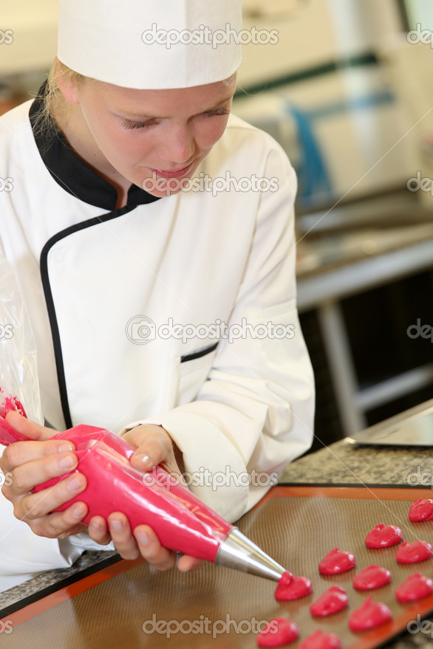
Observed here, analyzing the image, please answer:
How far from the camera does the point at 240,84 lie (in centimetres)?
370

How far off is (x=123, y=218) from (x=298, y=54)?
283cm

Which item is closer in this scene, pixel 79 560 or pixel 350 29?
pixel 79 560

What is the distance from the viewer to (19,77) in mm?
3250

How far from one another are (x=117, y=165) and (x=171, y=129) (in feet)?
0.34

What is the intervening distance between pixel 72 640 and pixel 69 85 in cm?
68

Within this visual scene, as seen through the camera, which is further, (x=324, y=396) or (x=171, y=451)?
(x=324, y=396)

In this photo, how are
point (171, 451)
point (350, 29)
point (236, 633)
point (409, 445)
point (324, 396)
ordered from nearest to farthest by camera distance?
point (236, 633) < point (171, 451) < point (409, 445) < point (324, 396) < point (350, 29)

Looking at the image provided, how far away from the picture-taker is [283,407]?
3.81 feet

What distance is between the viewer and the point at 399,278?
111 inches

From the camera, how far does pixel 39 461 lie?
85 centimetres

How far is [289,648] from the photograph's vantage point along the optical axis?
2.24ft

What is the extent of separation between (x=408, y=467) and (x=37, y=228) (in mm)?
599

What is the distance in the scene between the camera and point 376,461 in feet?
3.70

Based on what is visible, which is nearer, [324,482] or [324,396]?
[324,482]

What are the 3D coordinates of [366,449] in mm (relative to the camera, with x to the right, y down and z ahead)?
(223, 185, 1188)

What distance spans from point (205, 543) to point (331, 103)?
126 inches

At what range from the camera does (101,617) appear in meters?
0.81

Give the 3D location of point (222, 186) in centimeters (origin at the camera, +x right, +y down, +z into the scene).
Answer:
(1, -21, 122)

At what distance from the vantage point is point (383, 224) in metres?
3.48

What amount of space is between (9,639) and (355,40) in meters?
3.37

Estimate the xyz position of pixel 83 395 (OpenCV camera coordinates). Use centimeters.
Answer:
(-18, 10, 110)

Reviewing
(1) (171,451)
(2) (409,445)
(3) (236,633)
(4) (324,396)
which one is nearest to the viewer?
(3) (236,633)
